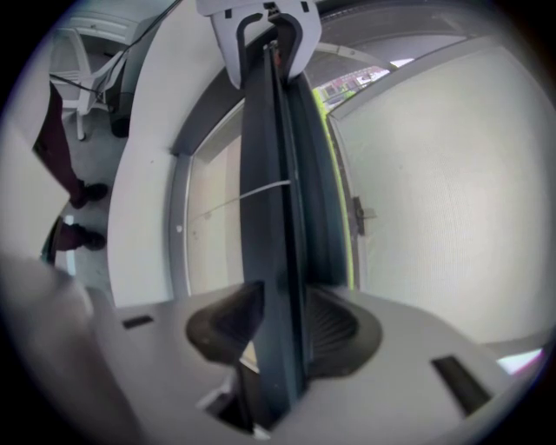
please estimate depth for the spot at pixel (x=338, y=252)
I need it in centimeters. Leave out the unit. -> 10.6
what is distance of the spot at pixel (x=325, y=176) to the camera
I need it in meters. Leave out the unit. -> 0.115
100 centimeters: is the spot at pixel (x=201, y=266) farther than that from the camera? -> no
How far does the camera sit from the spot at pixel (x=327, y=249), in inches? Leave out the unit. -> 4.3
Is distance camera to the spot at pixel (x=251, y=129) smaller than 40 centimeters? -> yes
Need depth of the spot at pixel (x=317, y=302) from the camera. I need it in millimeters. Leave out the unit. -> 88
